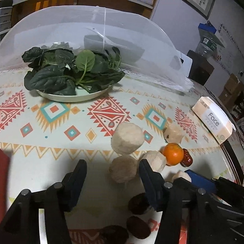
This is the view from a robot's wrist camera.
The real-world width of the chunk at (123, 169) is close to 3cm.
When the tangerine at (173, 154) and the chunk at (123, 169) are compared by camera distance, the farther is the tangerine.
